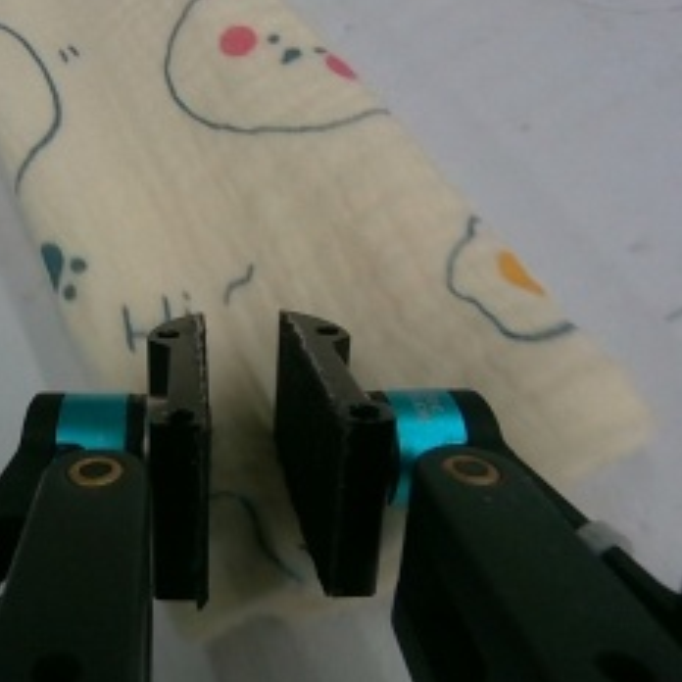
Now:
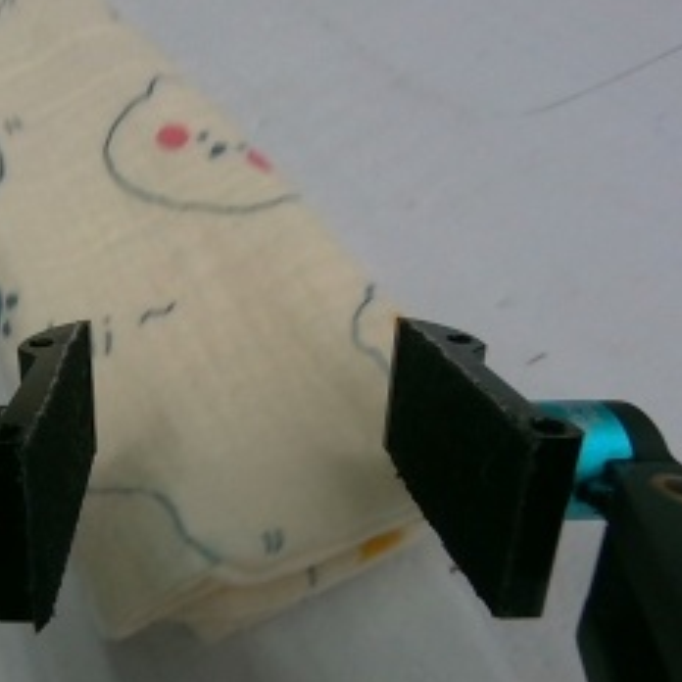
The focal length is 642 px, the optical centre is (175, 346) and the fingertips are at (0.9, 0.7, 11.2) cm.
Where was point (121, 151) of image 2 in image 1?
[183, 67]
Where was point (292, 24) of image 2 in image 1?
out of view
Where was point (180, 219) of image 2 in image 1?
[250, 147]
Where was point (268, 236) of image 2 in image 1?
[349, 159]
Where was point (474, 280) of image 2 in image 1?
[602, 219]
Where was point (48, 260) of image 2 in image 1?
[114, 217]
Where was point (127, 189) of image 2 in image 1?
[192, 117]
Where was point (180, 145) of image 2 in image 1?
[247, 52]
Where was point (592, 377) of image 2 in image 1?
out of view
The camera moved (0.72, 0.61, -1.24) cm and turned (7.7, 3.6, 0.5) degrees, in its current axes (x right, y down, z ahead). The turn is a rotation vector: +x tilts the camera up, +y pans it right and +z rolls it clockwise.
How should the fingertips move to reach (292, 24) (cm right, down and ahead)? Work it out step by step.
Same point in image 1: out of view, so can't triangulate
Depth: about 20.5 cm
Right of the camera = (x - centre x) * depth / focal length = (292 - 175) * 20.5 / 642 = 3.7 cm
Down from the camera = (y - centre y) * depth / focal length = (24 - 346) * 20.5 / 642 = -10.3 cm
From the fingertips = (right, down, depth) - fingertips = (3.7, -10.3, 20.5) - (0.9, 0.7, 11.2) = (2.8, -11.0, 9.3) cm
If I closed now, would that point be between the fingertips? no
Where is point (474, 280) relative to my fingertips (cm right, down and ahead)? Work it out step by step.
Same point in image 1: (602, 219)
Lens distortion: small
Corrected for the turn = (602, 219) rotated by (-7.7, -3.6, -0.5) degrees = (539, 307)
Disparity in x = 539 - 474 = 65 px
Pixels from centre = 539 - 175 = 364 px
Depth = (focal length * move right - pixels from centre * move ahead) / disparity = (642 * 0.72 - 364 * (-1.24)) / 65 = (462.24 - (-451.36)) / 65 = 913.6 / 65 = 14.1 cm
Right of the camera = (x - centre x) * depth / focal length = (474 - 175) * 14.1 / 642 = 6.6 cm
Down from the camera = (y - centre y) * depth / focal length = (280 - 346) * 14.1 / 642 = -1.4 cm
From the fingertips = (right, down, depth) - fingertips = (6.6, -1.4, 14.1) - (0.9, 0.7, 11.2) = (5.7, -2.1, 2.9) cm
If I closed now, would that point be between the fingertips? no
